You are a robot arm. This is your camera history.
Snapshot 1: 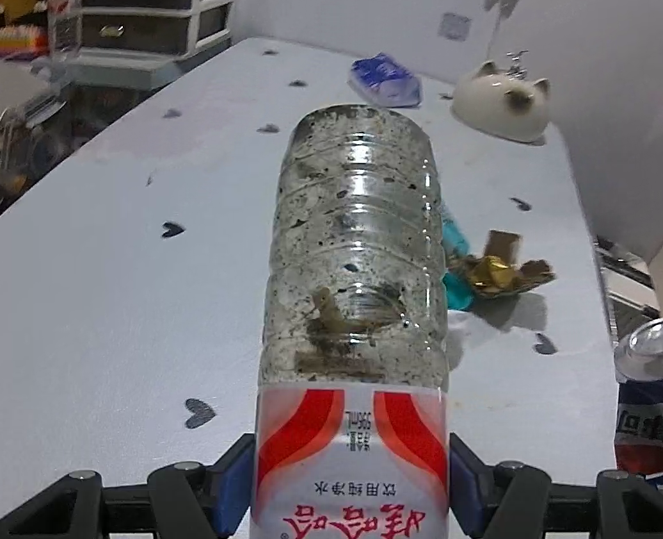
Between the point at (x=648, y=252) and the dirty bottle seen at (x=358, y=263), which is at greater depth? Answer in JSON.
{"estimate": "point at (x=648, y=252)"}

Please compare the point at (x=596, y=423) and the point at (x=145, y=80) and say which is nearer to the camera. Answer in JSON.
{"estimate": "point at (x=596, y=423)"}

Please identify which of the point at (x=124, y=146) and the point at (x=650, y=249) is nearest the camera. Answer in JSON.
{"estimate": "point at (x=124, y=146)"}

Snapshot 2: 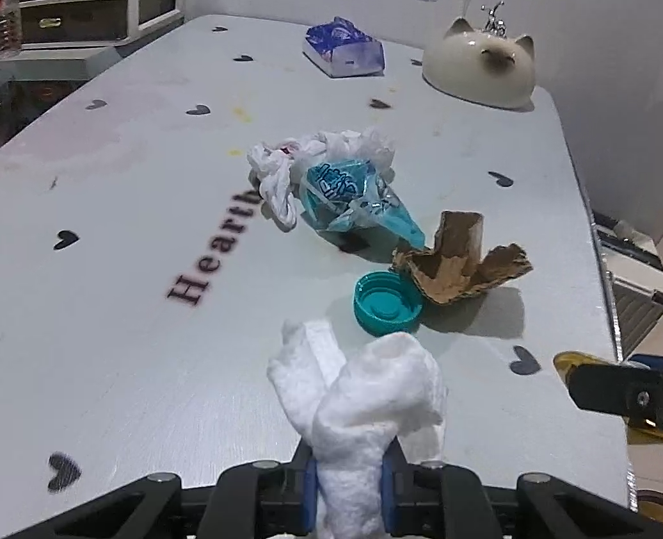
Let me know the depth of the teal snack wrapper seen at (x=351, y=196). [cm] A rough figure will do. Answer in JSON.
{"estimate_cm": 38}

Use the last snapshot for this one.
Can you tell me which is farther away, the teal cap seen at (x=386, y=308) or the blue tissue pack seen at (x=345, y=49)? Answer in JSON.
{"estimate": "blue tissue pack"}

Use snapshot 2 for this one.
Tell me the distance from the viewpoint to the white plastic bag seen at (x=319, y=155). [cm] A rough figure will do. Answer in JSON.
{"estimate_cm": 42}

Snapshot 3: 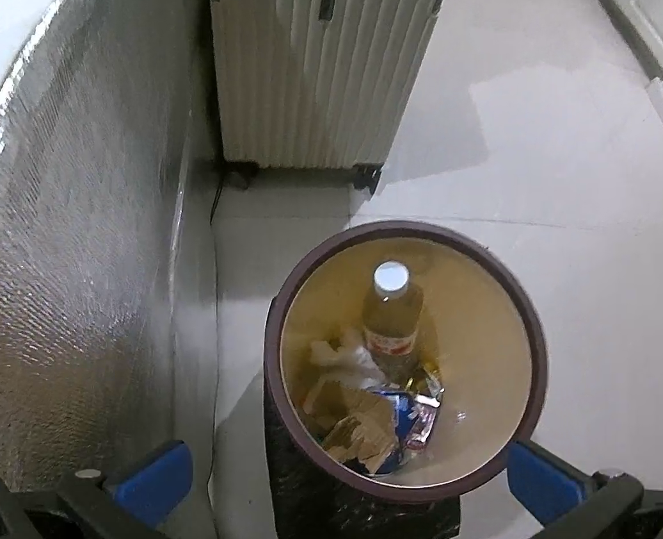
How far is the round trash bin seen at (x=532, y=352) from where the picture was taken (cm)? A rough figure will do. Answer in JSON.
{"estimate_cm": 40}

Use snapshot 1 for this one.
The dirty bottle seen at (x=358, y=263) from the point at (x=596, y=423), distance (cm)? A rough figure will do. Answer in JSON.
{"estimate_cm": 37}

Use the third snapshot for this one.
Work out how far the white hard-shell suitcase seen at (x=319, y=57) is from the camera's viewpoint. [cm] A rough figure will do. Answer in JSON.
{"estimate_cm": 72}

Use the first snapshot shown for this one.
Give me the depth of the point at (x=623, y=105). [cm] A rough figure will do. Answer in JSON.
{"estimate_cm": 83}

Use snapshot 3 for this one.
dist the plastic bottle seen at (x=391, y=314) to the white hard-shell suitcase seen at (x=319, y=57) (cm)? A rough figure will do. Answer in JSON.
{"estimate_cm": 47}

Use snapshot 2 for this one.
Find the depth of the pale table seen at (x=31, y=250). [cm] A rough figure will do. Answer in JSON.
{"estimate_cm": 36}

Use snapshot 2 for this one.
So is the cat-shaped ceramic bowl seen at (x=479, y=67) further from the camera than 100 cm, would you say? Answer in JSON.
{"estimate": false}

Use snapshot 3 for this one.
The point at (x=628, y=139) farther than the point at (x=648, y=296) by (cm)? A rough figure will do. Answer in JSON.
{"estimate_cm": 24}

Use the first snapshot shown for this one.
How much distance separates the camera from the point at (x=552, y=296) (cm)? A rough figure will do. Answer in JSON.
{"estimate_cm": 49}

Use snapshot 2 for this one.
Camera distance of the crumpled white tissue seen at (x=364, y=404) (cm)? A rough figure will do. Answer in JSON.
{"estimate_cm": 12}

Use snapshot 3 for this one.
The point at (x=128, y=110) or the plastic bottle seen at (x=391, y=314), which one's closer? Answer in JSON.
{"estimate": "point at (x=128, y=110)"}

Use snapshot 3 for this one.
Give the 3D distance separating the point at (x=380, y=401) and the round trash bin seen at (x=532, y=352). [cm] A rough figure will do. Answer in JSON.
{"estimate_cm": 20}

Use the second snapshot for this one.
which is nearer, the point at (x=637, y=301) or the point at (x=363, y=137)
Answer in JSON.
{"estimate": "point at (x=363, y=137)"}

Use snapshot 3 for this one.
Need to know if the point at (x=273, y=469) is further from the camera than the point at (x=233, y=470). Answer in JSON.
{"estimate": false}

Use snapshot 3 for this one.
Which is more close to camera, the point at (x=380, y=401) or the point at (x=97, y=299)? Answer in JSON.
{"estimate": "point at (x=97, y=299)"}

